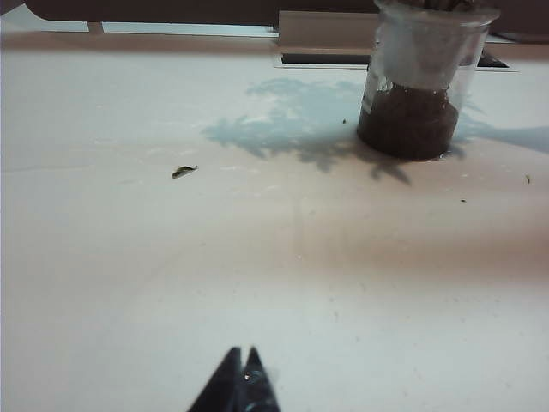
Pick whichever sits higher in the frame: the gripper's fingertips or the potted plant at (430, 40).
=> the potted plant at (430, 40)
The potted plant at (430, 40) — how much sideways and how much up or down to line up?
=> 13.5 centimetres right, 4.1 centimetres up
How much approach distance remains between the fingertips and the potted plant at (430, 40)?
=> 30.2 centimetres
